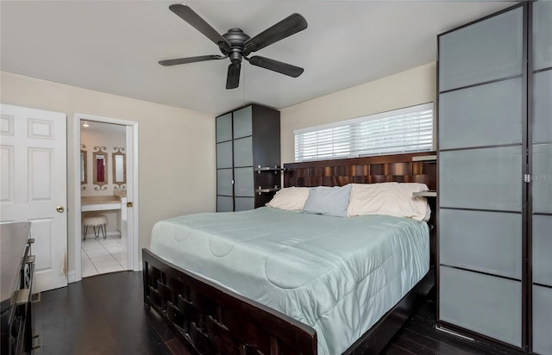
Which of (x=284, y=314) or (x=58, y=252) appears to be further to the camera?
(x=58, y=252)

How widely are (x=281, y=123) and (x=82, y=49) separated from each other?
2.91 metres

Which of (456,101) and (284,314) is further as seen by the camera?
(456,101)

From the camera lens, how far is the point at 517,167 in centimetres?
188

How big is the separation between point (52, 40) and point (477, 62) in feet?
12.0

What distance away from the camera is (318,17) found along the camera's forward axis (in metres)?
2.00

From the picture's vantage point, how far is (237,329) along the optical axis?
1.44 m

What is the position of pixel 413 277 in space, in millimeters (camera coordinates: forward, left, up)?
(2152, -1172, -856)

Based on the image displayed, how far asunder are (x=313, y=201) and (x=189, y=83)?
2.20 m

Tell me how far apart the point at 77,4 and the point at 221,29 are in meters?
1.02

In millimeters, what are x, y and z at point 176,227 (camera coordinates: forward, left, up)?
(2205, 870, -440)

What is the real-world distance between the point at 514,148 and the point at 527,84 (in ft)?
1.51

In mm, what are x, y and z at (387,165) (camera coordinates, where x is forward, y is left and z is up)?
(3141, -1389, 145)

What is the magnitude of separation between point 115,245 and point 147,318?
138 inches

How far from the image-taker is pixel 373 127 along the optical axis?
335 cm

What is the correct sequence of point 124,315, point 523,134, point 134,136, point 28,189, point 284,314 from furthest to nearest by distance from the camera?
point 134,136, point 28,189, point 124,315, point 523,134, point 284,314

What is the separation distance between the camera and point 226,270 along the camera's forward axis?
161 centimetres

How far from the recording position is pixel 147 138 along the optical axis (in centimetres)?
394

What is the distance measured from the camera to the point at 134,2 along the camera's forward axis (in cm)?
181

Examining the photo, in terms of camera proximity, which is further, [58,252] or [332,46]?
[58,252]

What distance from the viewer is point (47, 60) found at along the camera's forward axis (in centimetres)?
263

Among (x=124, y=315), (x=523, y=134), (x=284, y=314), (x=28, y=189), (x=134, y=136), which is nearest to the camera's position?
(x=284, y=314)

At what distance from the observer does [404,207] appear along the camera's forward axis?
2.55 meters
